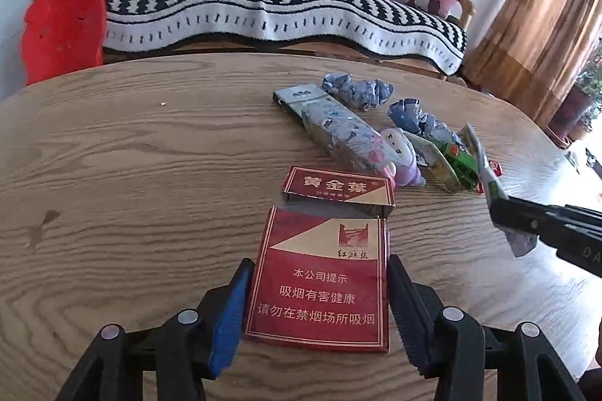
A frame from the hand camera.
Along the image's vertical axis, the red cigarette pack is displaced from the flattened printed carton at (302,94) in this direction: down.
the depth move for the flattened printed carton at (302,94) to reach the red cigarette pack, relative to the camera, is closer
